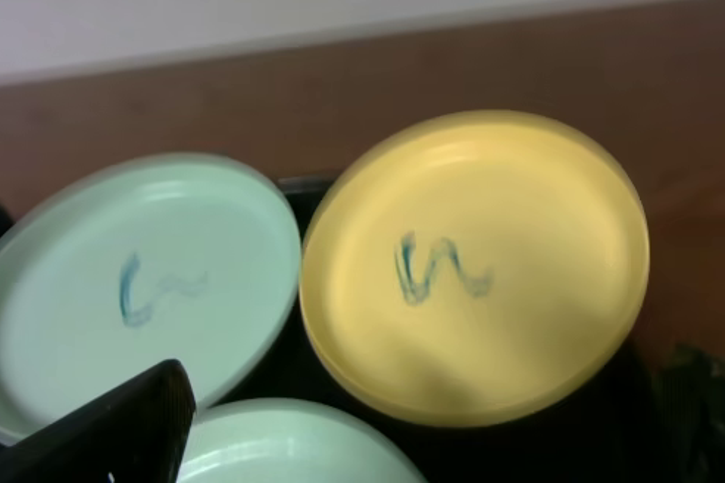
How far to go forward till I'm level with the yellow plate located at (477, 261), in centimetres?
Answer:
approximately 15.9 centimetres
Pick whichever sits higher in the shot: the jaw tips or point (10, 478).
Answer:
the jaw tips
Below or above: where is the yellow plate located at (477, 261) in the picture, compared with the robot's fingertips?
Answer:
above
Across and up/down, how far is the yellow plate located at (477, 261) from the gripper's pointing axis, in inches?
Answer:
right: 1.4 inches; down: 2.4 inches
